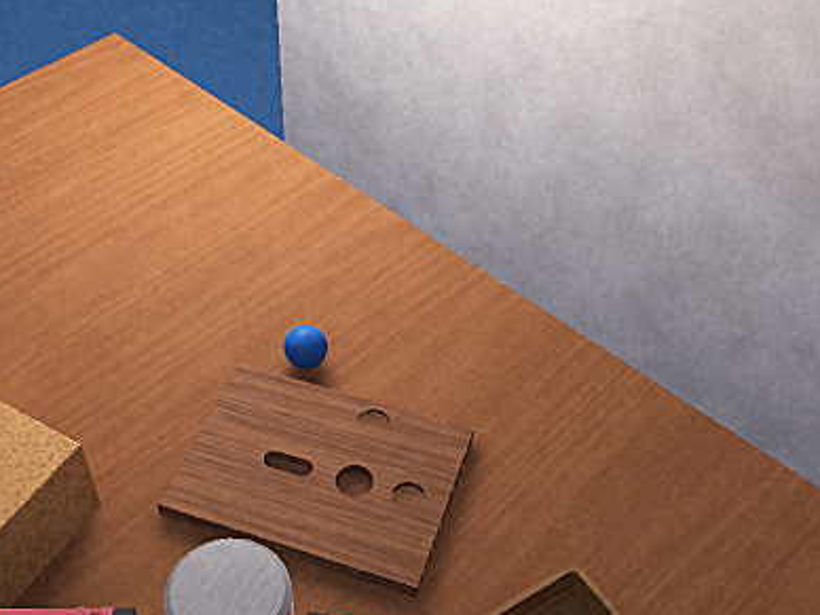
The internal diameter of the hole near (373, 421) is 2.5 cm.
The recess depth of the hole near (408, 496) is 0.5 cm.
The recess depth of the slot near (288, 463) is 0.9 cm.
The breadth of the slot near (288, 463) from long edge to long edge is 1.6 cm.
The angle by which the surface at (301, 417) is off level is 0 deg.
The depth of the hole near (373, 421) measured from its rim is 0.4 cm.
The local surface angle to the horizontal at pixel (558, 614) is 0 deg.
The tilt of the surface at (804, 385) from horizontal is 90 deg.
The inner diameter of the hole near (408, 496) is 2.5 cm.
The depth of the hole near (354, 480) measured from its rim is 1.0 cm.
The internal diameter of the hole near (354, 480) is 2.8 cm.
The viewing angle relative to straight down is 44 deg.
